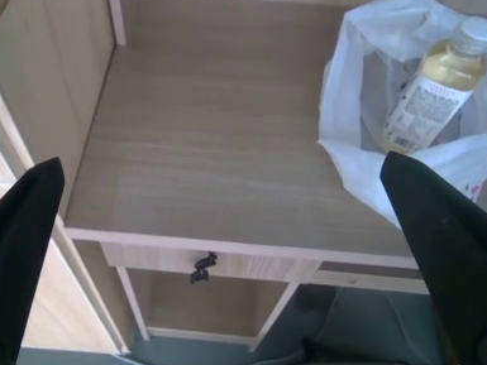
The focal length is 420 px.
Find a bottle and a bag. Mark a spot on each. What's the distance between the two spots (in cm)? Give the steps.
Bottle: at (453, 67), depth ~ 44.3 cm
Bag: at (391, 29), depth ~ 58.8 cm
Difference across the image ~ 9.6 cm
Depth difference = 58.8 - 44.3 = 14.5 cm
Straight-line distance = sqrt(difference across the image**2 + depth difference**2) = sqrt(9.6**2 + 14.5**2) = 17.4 cm
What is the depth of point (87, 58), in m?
0.544
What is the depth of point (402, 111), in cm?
51.1
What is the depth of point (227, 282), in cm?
108.9
